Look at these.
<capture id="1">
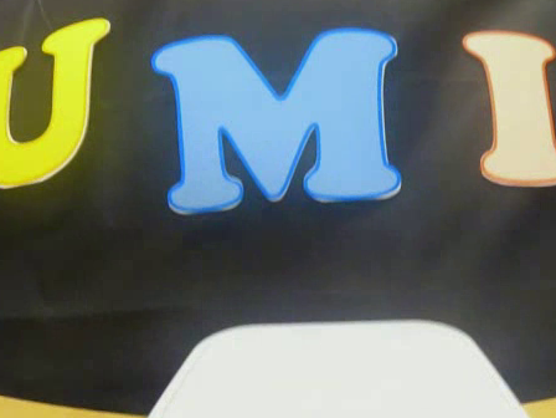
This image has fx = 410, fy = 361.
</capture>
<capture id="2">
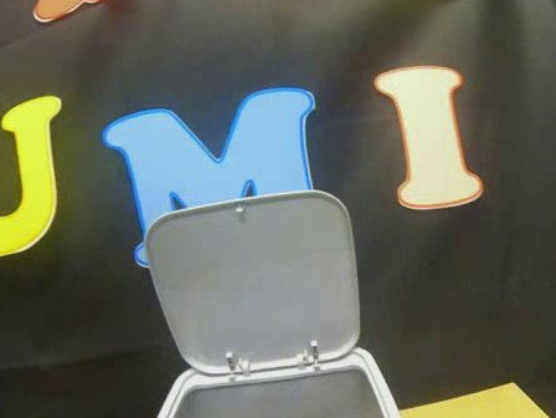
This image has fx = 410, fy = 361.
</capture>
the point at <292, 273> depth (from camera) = 0.373 meters
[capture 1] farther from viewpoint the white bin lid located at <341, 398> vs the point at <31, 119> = the point at <31, 119>
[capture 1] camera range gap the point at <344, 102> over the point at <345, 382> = 0.336 meters
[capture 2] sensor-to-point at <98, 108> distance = 0.633 meters
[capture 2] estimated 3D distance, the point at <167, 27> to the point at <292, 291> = 0.585 meters
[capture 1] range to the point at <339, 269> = 0.559 meters
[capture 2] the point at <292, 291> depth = 0.377 meters
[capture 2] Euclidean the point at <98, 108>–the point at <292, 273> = 0.507 meters
